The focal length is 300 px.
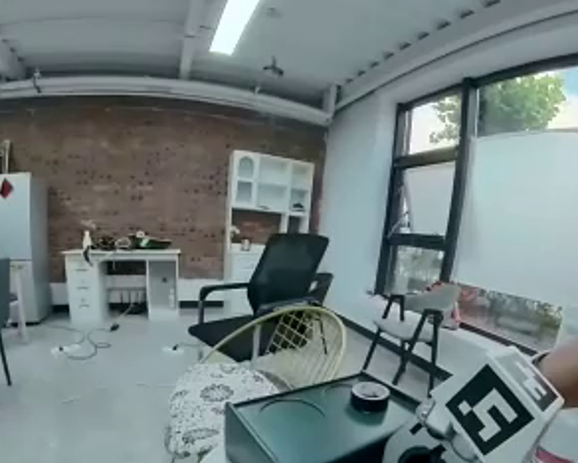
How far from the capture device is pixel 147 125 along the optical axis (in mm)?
3854

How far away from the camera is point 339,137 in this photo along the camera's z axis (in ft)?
14.524

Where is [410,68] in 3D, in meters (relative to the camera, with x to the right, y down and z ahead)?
(1.208, -1.769, 3.038)

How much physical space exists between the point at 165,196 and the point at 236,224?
3.303 feet

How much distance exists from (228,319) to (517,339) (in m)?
2.381

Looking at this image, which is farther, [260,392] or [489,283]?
[489,283]

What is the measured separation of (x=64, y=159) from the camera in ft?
11.423

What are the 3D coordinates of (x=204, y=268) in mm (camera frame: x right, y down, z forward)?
(-1175, 475, 4142)

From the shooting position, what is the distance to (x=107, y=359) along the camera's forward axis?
211.2cm

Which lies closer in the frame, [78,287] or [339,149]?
[78,287]

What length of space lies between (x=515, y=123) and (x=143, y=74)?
424.3cm

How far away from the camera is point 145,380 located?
5.948 feet

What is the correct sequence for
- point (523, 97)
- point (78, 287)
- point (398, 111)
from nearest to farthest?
point (523, 97) → point (78, 287) → point (398, 111)

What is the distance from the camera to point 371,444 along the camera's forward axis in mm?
261

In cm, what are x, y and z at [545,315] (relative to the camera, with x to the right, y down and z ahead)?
(205.8, 52.4, 187.6)

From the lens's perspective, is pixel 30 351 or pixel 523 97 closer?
pixel 30 351

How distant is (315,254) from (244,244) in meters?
2.550

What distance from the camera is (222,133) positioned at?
4.198m

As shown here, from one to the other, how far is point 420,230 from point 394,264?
0.581 metres

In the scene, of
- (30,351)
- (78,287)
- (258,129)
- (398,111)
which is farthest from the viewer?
(258,129)

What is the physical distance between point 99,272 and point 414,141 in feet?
13.063

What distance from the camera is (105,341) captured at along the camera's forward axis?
2486 millimetres

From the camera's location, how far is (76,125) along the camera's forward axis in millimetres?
3528
